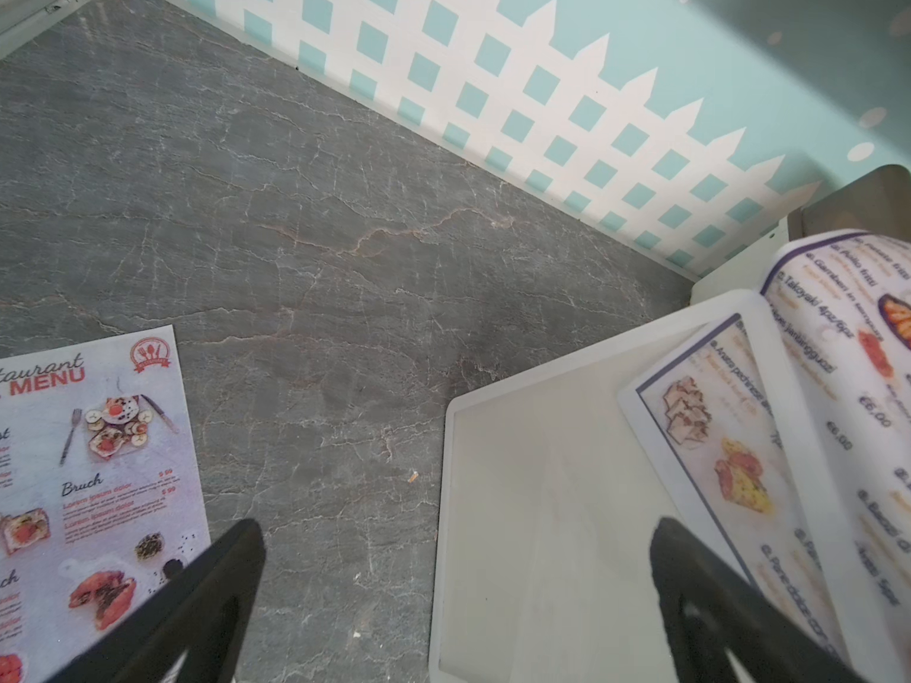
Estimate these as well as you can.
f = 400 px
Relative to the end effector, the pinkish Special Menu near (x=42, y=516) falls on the left.
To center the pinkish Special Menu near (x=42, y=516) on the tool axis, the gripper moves 21.4 cm to the left and 9.2 cm down.
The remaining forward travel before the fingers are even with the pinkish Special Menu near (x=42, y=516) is 7.9 cm.
